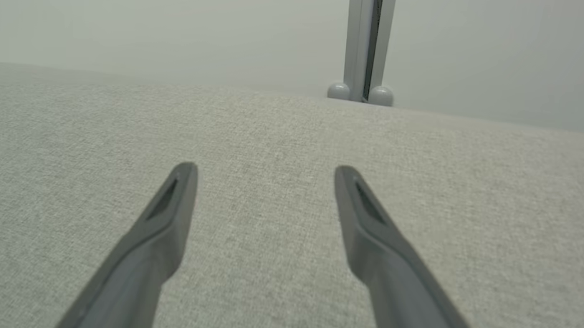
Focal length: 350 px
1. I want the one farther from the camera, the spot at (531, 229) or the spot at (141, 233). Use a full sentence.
Depth comparison of the spot at (531, 229) and the spot at (141, 233): the farther is the spot at (531, 229).
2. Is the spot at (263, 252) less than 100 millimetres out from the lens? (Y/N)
N
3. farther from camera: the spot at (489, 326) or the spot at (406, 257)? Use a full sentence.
Of the spot at (489, 326) and the spot at (406, 257), the camera is farther from the spot at (489, 326).
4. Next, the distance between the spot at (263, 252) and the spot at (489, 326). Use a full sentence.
The straight-line distance between the spot at (263, 252) and the spot at (489, 326) is 103 millimetres.
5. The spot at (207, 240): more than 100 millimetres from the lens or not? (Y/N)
Y
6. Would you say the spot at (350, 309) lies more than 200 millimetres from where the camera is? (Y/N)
N
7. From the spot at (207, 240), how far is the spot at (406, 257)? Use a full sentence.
A string stretched from the spot at (207, 240) to the spot at (406, 257) would measure 129 millimetres.
